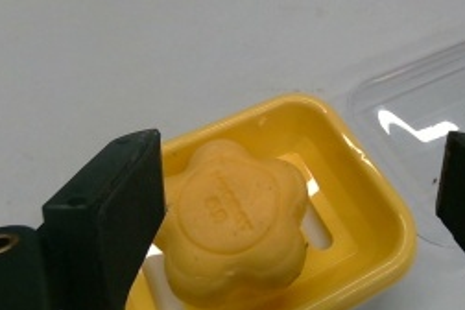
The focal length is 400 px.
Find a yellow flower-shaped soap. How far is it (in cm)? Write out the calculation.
Pixel: (231, 240)
Edge pixels: (228, 299), (234, 142)
Size in pixels = sqrt((234 - 228)^2 + (299 - 142)^2) = 157 px
Actual size ≈ 6.0 cm
Distance = focal length * actual size / size in pixels = 400 * 6.0 / 157 = 15.3 cm
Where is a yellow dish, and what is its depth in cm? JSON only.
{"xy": [290, 128], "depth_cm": 19.5}
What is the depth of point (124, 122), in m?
0.223
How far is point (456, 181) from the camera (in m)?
0.089
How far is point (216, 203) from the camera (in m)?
0.147
